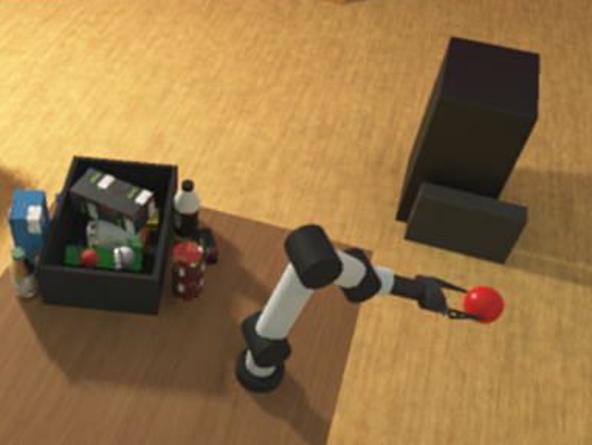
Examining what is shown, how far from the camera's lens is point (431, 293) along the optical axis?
4.827ft

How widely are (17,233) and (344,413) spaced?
4.201 ft

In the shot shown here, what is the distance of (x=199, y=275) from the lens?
1495 millimetres

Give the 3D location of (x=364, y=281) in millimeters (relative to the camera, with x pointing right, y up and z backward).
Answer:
(134, -119, -1404)

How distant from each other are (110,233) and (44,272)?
0.665ft

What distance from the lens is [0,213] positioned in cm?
270.2

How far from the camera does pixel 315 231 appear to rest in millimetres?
1214

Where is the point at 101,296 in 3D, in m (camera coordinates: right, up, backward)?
(-0.421, -0.159, -1.457)

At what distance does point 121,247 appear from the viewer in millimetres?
1567

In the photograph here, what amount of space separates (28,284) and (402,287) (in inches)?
31.35

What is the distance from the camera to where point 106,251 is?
1546 millimetres

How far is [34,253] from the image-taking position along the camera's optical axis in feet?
4.894

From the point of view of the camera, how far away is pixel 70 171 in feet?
5.343

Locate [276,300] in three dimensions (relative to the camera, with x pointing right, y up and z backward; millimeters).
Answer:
(-36, -142, -1264)

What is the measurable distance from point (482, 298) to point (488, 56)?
5.145ft

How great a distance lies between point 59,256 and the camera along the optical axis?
155.2 centimetres
